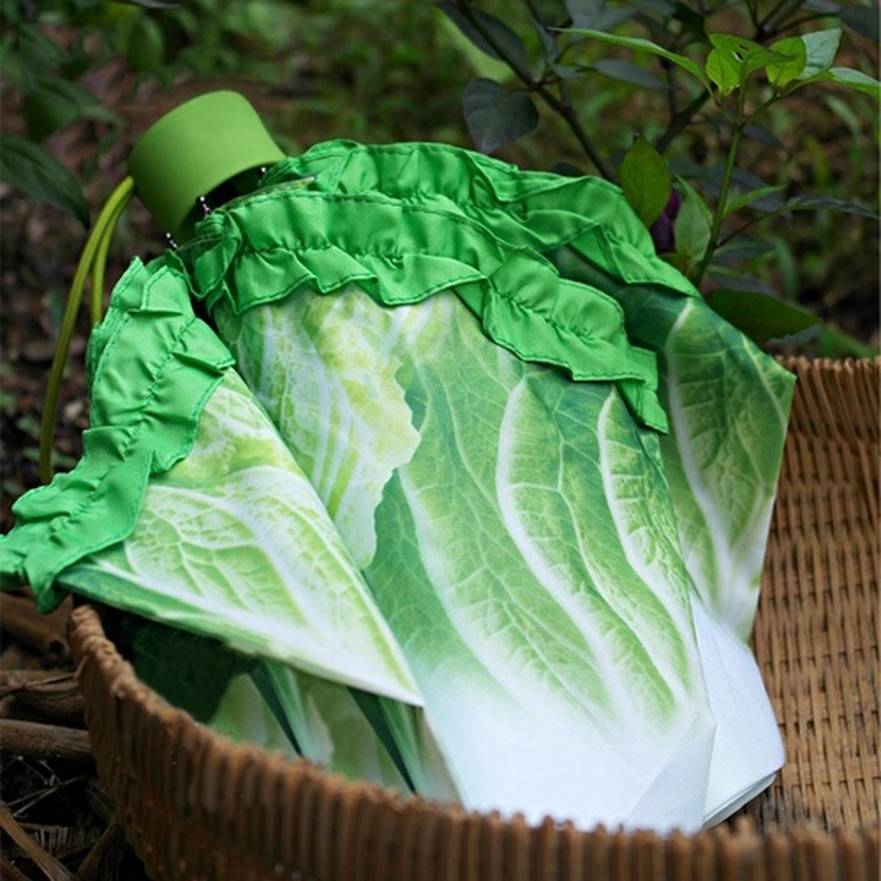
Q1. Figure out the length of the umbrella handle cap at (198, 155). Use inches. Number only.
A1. 2.0

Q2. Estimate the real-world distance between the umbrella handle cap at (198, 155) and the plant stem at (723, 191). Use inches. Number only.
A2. 7.3

